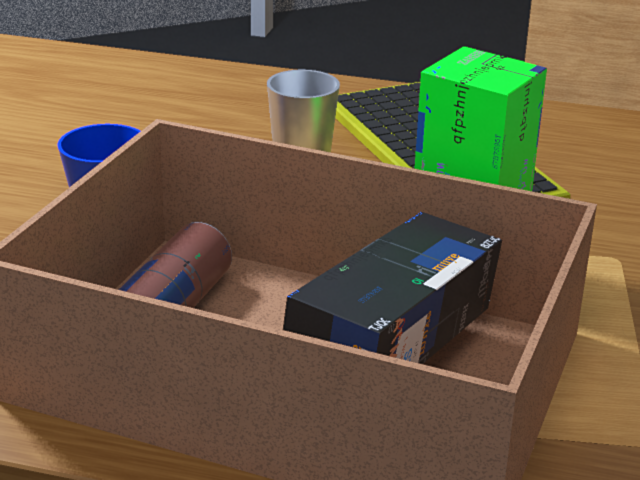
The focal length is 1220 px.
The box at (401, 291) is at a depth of 840 mm.
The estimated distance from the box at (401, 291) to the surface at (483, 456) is 138 mm.
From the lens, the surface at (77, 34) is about 3560 mm away.
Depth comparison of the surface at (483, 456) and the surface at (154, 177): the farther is the surface at (154, 177).
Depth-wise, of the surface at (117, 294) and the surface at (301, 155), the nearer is the surface at (117, 294).
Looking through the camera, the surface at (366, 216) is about 1011 mm away.
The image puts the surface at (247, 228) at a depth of 1062 mm.
